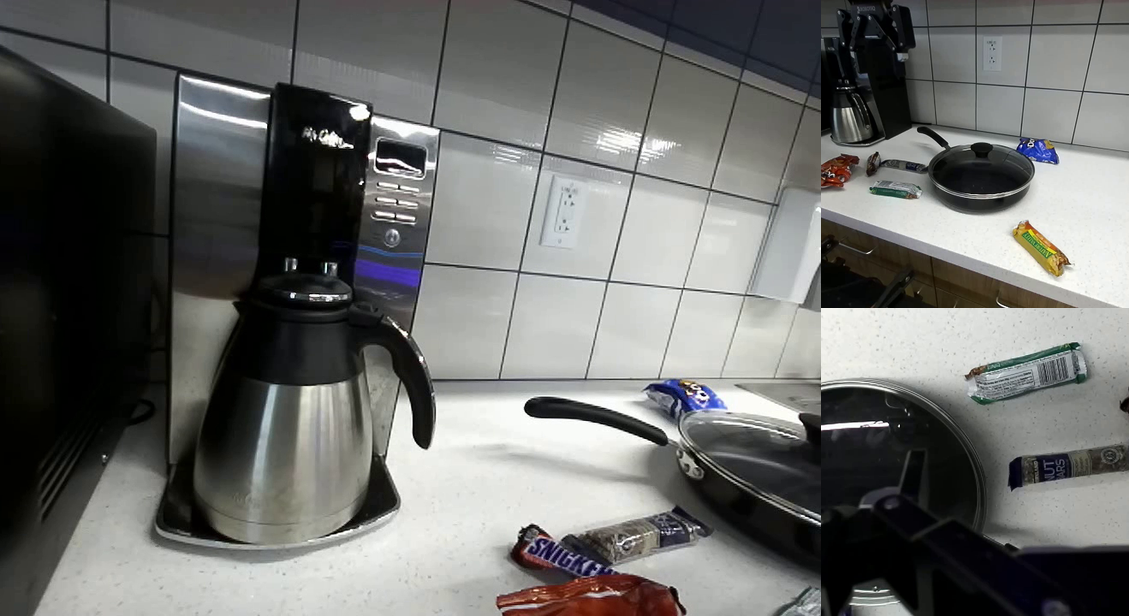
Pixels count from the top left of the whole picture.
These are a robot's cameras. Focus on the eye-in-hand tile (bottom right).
> Jaw opening for the green-wrapped bar located at column 1027, row 376 (centimeters)?
Around 4.0cm.
> Can you estimate how long the green-wrapped bar located at column 1027, row 376 is (centimeters)?
Around 13.2cm.
> Where along the depth axis is the green-wrapped bar located at column 1027, row 376, counting from the camera (centimeters)?
Around 42.3cm.
